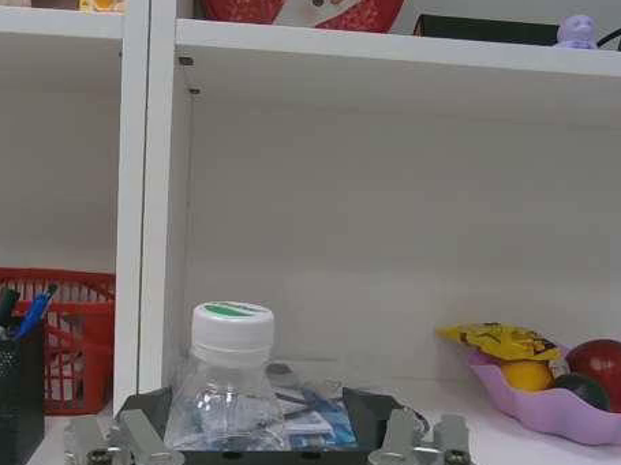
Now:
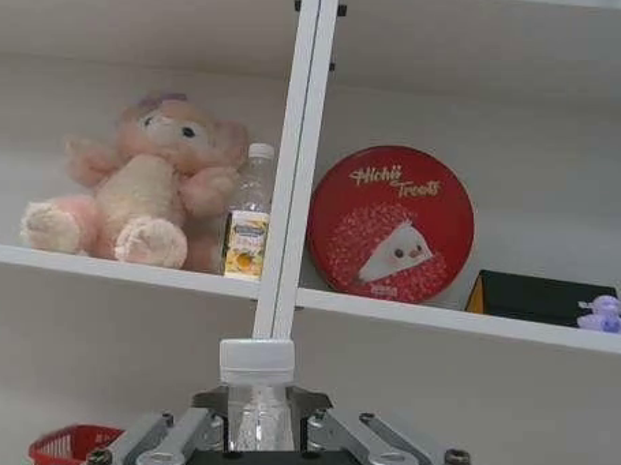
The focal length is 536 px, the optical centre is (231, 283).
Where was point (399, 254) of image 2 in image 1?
[318, 1]
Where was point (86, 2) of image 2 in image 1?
out of view
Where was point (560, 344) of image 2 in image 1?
[524, 69]
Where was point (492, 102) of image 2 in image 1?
out of view
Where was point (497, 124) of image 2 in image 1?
out of view
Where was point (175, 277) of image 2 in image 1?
out of view
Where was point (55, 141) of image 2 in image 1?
out of view
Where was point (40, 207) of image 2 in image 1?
out of view
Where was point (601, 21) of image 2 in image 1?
out of view
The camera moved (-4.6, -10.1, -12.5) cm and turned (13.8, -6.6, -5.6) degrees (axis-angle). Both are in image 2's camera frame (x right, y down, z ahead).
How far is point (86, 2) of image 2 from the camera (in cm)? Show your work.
Same point in image 1: out of view, so can't triangulate
Depth by eye ~ 66.7 cm
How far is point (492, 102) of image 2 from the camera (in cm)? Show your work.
Same point in image 1: out of view, so can't triangulate
Depth by eye ~ 76.9 cm
